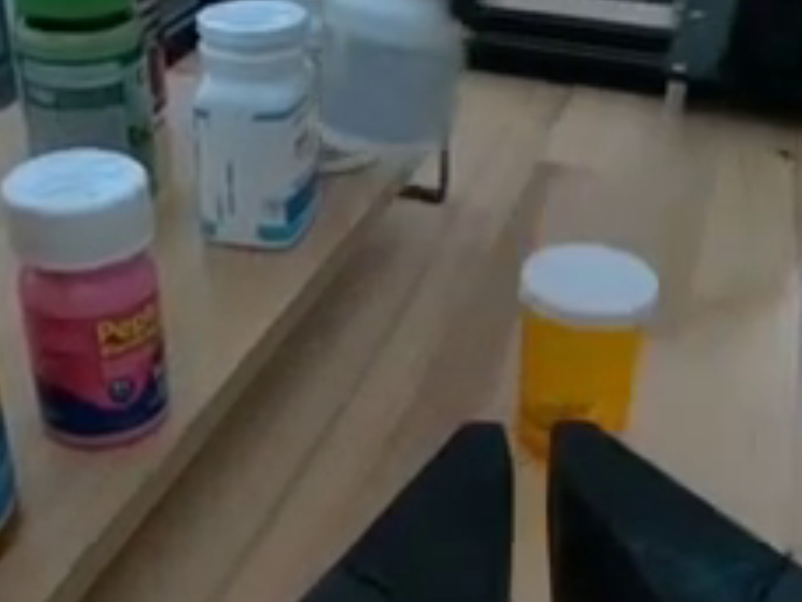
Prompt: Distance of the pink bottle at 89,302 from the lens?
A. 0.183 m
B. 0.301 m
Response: B

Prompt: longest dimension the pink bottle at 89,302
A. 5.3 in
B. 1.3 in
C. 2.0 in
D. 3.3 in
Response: D

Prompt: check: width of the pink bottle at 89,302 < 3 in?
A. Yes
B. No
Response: A

